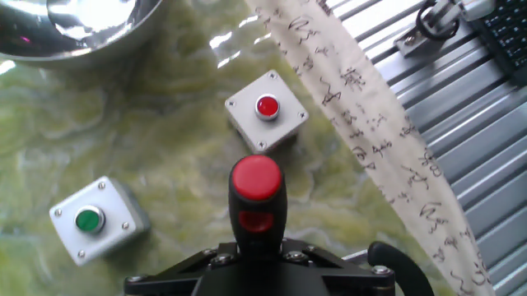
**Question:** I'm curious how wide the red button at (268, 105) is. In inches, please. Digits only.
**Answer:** 1.0

